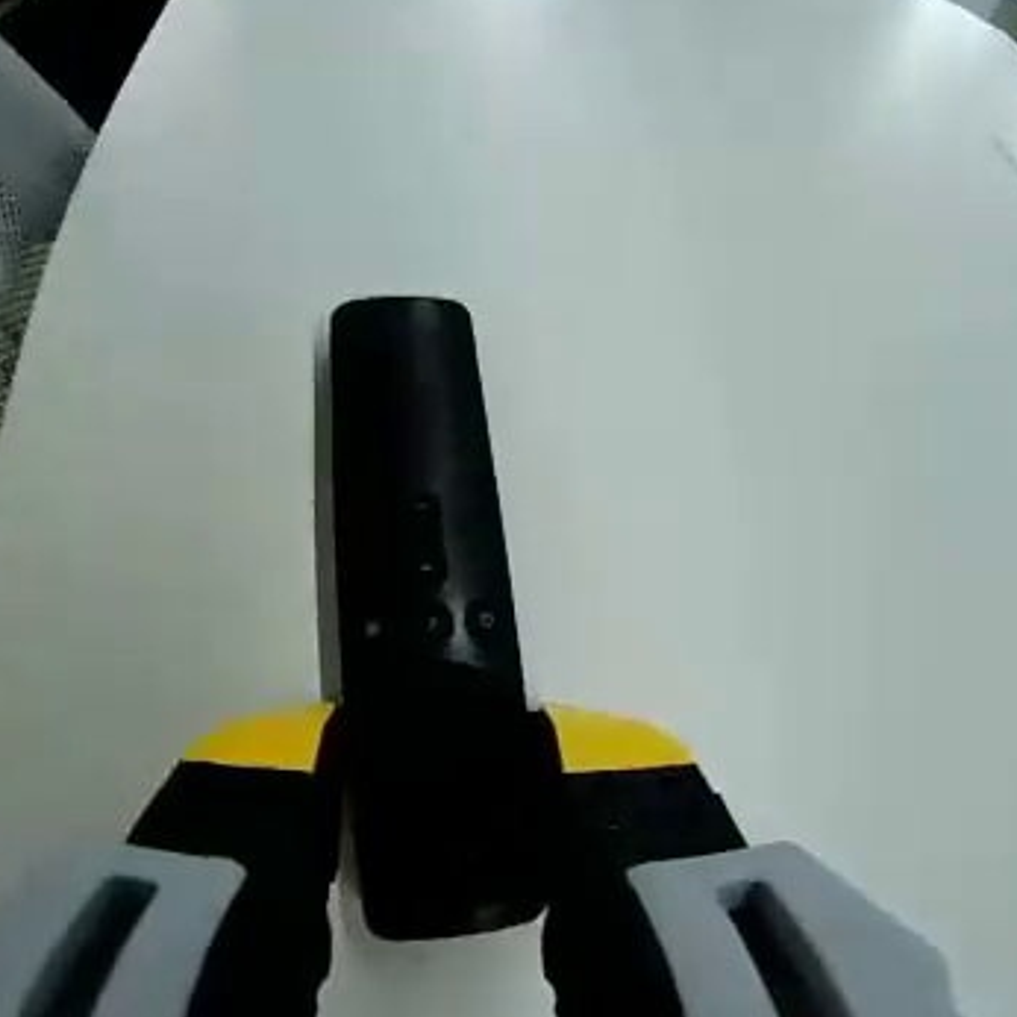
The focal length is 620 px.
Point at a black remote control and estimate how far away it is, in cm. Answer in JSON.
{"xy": [454, 765], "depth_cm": 10.5}
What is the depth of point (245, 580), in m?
0.14
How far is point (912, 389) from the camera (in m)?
0.17
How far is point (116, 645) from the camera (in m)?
0.13
